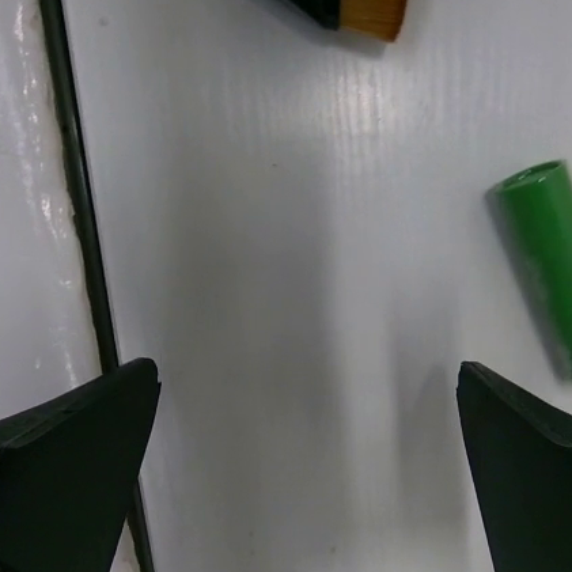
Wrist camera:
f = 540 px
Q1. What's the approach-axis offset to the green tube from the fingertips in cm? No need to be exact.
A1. around 2 centimeters

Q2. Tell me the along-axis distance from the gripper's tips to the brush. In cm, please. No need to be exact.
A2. around 5 centimeters

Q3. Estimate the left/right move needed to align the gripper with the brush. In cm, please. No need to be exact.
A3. 1 centimeter to the right

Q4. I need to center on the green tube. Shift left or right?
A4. right

